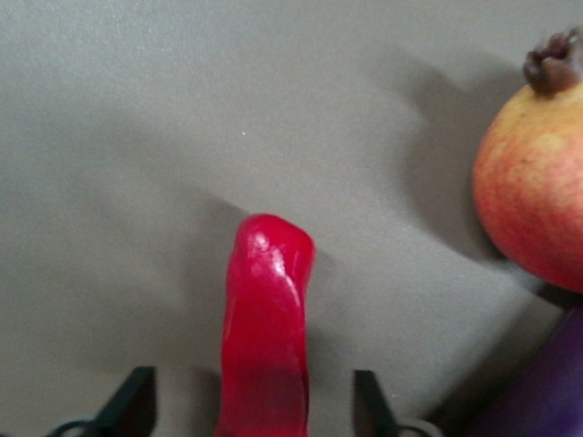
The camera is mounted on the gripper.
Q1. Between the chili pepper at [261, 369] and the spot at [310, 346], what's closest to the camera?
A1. The chili pepper at [261, 369], I think.

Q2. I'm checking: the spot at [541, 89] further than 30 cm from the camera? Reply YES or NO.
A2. NO

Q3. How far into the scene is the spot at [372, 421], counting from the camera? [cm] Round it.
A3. Somewhere near 12 cm.

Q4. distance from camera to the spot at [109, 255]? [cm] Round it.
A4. Somewhere near 17 cm.

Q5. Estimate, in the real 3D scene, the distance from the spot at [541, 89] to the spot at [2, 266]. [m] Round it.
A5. Around 0.19 m, point to point.

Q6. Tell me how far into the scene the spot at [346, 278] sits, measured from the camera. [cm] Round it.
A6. The camera is 17 cm from the spot at [346, 278].

